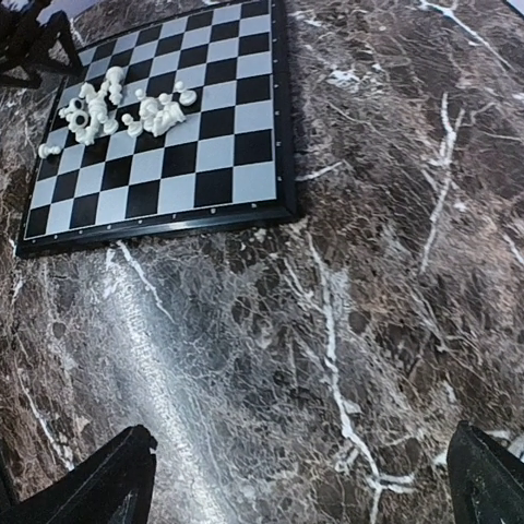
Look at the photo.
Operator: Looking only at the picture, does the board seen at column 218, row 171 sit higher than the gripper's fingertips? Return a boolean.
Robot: True.
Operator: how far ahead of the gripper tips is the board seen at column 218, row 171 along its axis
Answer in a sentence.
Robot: In the gripper's forward direction, the gap from the tips to the board seen at column 218, row 171 measures 224mm.
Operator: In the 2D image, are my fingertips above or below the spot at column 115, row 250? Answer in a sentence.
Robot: In the 2D image, the fingertips are below the spot at column 115, row 250.
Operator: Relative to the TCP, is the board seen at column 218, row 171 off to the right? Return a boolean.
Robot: false
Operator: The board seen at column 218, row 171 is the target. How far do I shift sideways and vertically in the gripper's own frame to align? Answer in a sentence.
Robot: The in-plane displacement from the gripper axis to the board seen at column 218, row 171 amounts to 65mm to the left and 29mm up.
